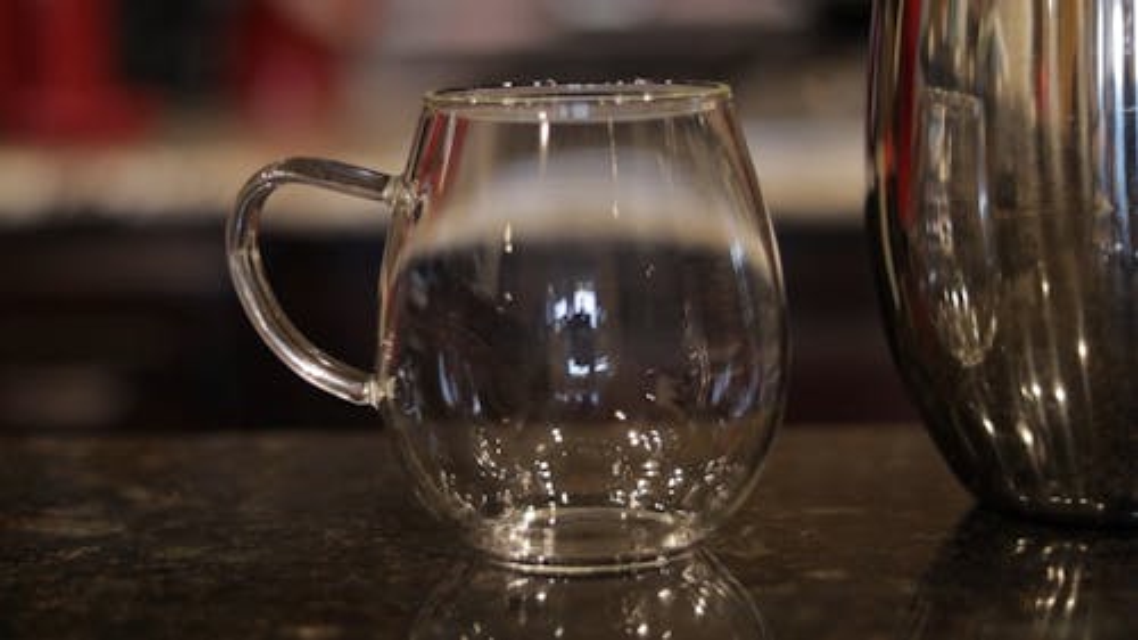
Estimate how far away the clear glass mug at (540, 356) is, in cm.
52.5
